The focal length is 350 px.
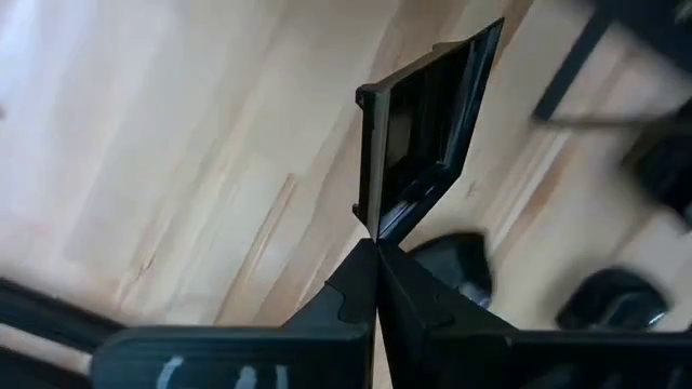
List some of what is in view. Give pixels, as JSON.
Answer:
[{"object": "plate", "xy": [426, 129]}]

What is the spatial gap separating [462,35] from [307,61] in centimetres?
11.8

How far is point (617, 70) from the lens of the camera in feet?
0.920

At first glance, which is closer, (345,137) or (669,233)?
(345,137)

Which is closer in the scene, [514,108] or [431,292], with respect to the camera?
[431,292]

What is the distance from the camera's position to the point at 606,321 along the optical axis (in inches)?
12.23

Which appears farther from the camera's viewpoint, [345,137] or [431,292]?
[345,137]

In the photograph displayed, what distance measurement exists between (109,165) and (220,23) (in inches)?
5.04

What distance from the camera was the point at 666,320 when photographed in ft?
1.105

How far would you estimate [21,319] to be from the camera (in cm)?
25.6

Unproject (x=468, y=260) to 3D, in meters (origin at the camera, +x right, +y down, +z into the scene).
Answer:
(0.097, 0.051, 0.282)

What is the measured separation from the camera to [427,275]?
3.15 inches

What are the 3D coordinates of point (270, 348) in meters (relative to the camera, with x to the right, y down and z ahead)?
(-0.008, 0.015, 0.035)

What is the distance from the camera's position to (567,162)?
292 millimetres

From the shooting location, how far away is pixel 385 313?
0.088m

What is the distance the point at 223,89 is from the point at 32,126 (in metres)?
0.131

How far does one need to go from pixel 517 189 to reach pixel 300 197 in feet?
0.591

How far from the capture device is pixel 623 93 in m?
0.285
